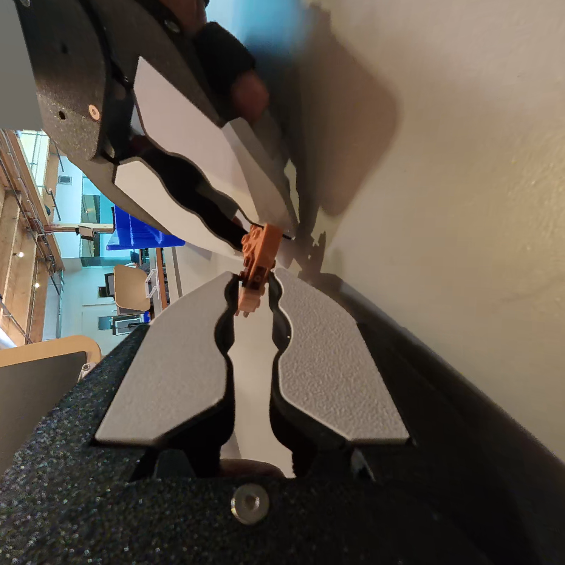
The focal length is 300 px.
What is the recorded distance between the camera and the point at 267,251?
0.132 metres

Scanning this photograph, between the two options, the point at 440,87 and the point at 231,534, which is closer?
the point at 231,534

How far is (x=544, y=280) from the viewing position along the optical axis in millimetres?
69

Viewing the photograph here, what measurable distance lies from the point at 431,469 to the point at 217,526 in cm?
4.1

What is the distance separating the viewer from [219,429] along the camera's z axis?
7.0 cm

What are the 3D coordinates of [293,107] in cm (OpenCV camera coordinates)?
(0.4, -8.6, 15.8)

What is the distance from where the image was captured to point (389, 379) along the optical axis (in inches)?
3.08

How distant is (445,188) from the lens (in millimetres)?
88

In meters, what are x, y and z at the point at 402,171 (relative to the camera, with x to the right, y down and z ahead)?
(0.036, -0.034, 0.100)

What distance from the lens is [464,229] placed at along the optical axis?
8.4 cm

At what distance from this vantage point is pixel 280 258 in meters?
0.177

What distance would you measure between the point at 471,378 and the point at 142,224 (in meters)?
0.341

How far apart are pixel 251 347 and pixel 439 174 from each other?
0.557ft

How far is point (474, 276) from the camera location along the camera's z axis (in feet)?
0.267

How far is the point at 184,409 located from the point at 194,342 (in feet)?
0.073

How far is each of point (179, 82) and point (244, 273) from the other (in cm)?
7.9

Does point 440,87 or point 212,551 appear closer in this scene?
point 212,551

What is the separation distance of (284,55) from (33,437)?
190 mm

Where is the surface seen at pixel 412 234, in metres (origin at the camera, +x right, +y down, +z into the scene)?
(0.038, -0.014, 0.097)

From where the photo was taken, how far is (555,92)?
6.7 cm
